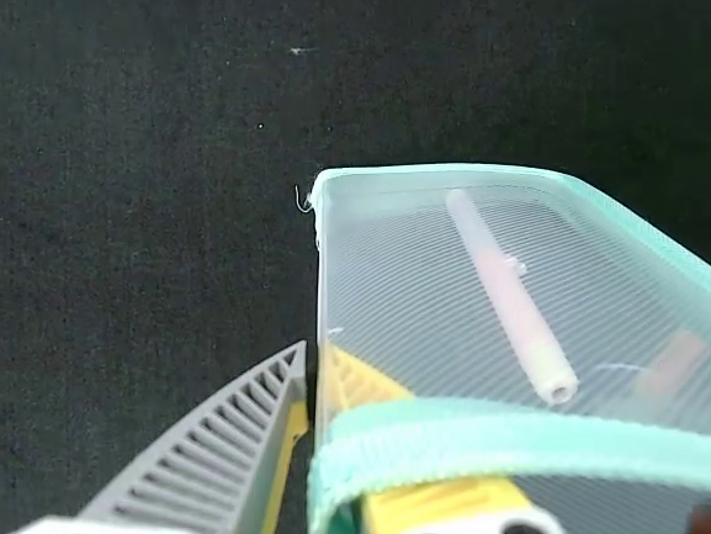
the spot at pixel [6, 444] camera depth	271mm
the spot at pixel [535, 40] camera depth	270mm
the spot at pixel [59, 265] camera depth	269mm
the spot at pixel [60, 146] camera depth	268mm
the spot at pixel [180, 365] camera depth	272mm
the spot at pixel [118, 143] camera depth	268mm
